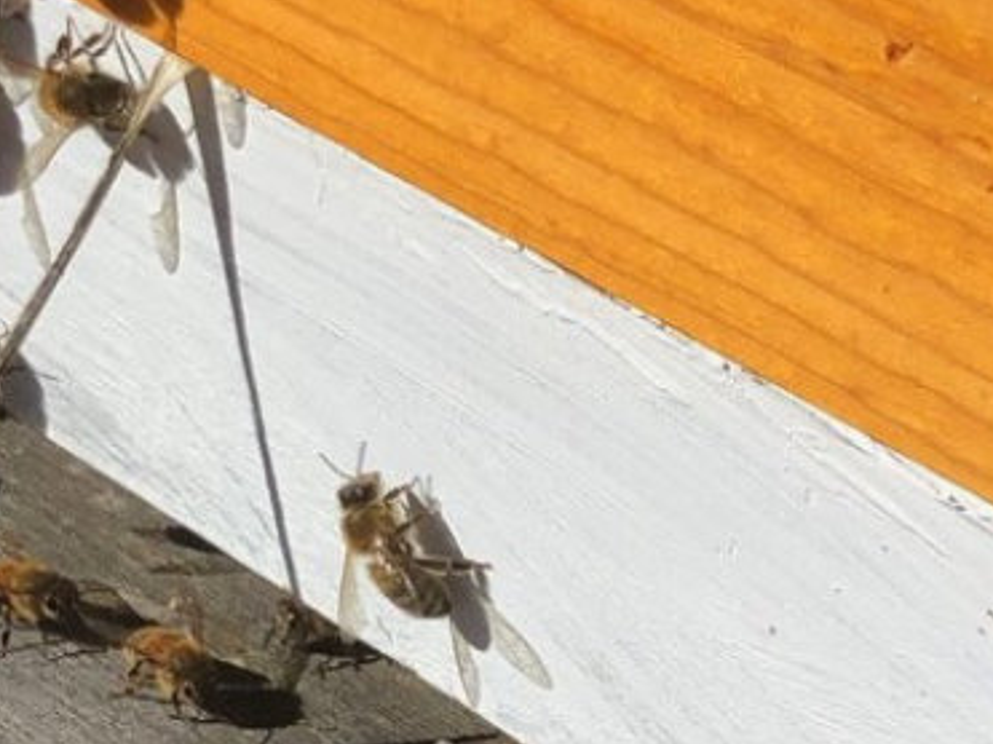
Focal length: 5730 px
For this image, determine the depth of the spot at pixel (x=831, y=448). 401 millimeters.
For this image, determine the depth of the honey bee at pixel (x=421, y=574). 438 millimeters.
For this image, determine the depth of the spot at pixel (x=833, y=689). 411 millimeters.
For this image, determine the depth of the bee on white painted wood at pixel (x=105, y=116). 445 millimeters.
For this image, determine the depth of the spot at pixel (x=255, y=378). 451 millimeters.
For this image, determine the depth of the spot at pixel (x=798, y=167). 388 millimeters.
